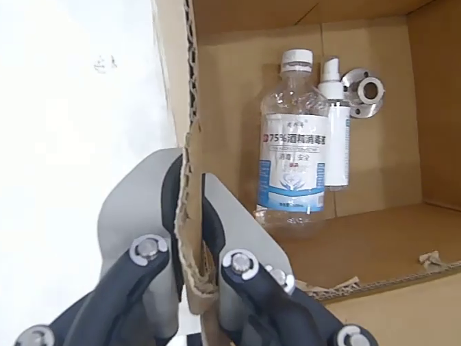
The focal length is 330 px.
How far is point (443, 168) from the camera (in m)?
0.35
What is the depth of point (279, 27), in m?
0.35
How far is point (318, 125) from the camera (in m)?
0.31
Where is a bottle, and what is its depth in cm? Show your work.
Position in the image: (294, 108)
Endpoints: (260, 140), (325, 143)
Size in pixels = √((325 - 260)² + (143 - 140)²) = 65 px
Physical size ≈ 6.2 cm
Depth = focal length × physical size / size in pixels = 330 × 6.2 / 65 = 31.5 cm
